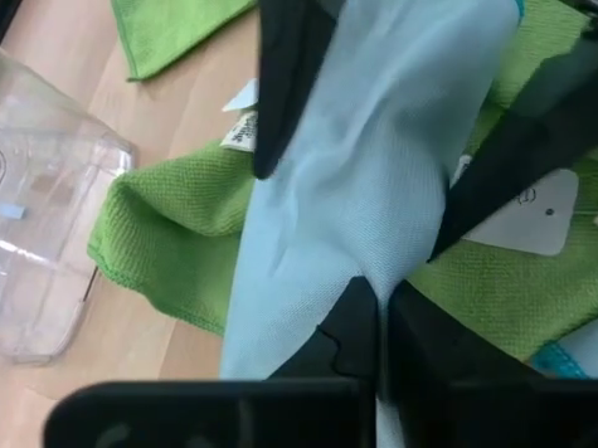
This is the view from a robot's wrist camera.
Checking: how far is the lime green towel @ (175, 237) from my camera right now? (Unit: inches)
7.8 in.
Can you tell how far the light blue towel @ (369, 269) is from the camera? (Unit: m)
0.100 m.
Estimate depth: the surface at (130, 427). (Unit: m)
0.037 m.
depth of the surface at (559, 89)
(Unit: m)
0.088 m.
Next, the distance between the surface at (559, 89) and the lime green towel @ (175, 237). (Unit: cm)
16.5 cm.
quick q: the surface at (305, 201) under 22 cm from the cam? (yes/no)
Yes.
